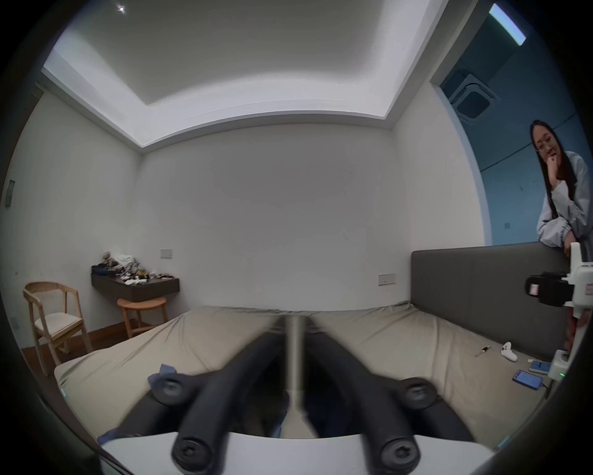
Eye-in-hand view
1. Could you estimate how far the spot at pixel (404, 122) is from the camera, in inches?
51.2
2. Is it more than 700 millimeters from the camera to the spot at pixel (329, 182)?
Yes.
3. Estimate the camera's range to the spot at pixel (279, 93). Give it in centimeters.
147.6
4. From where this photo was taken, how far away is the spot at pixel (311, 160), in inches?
61.6
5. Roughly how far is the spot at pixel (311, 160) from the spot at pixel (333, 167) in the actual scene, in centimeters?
21.9
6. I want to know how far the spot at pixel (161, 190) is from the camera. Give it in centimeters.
160.3
